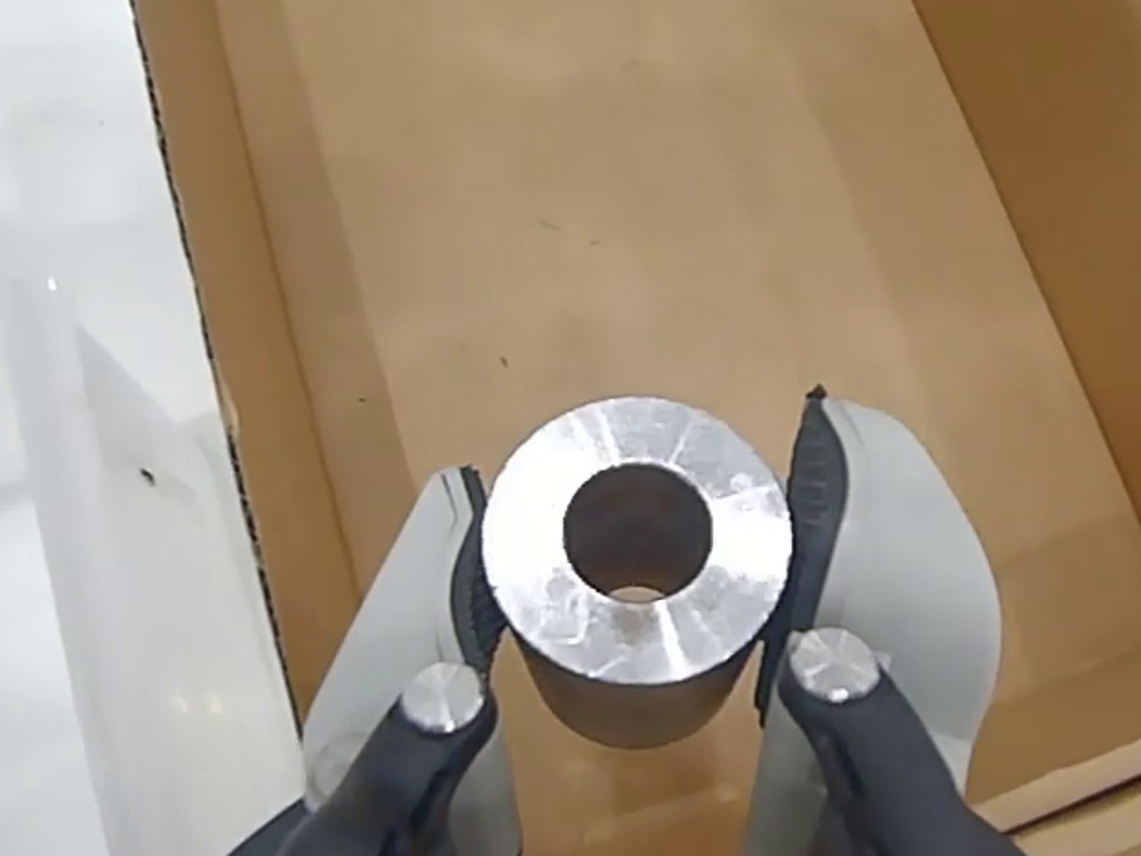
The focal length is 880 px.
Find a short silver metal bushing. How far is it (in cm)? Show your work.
Pixel: (699, 624)
Endpoints: (487, 503), (764, 629)
Size in the image = √((764 − 487)² + (629 − 503)²) = 304 px
Physical size ≈ 3.7 cm
Distance = focal length × physical size / size in the image = 880 × 3.7 / 304 = 10.7 cm
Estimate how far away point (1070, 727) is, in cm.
17.9
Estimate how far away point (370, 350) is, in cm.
22.4
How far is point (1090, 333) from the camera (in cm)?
23.3
